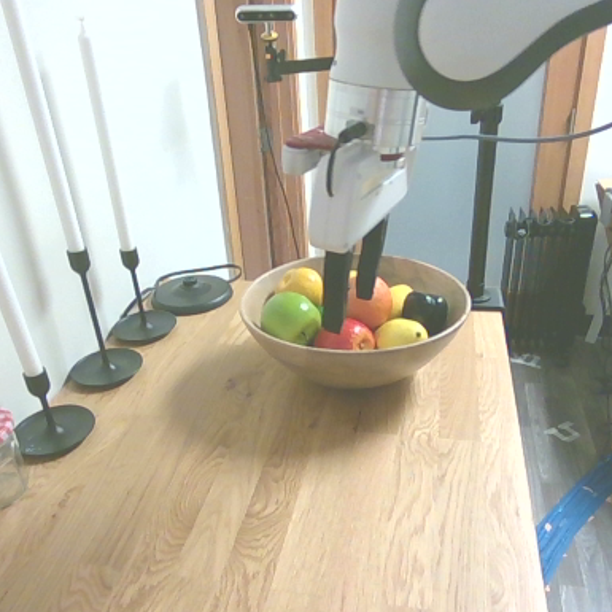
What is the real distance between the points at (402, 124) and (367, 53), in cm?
6.3
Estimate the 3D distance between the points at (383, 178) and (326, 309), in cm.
13.3
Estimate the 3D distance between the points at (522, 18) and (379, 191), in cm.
21.1
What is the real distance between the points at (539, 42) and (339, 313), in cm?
29.1
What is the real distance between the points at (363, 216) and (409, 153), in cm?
13.3
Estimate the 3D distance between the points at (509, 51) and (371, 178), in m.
0.177
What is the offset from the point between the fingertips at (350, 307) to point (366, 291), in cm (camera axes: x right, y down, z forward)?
2.0, -1.9, 2.9
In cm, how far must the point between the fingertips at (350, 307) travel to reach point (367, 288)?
4.1
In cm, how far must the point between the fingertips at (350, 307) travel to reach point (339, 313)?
5.2
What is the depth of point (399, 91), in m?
0.510
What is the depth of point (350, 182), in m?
0.497
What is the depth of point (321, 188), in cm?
50.6
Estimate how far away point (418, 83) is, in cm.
42.7
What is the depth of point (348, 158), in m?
0.501
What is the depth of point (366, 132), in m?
0.526
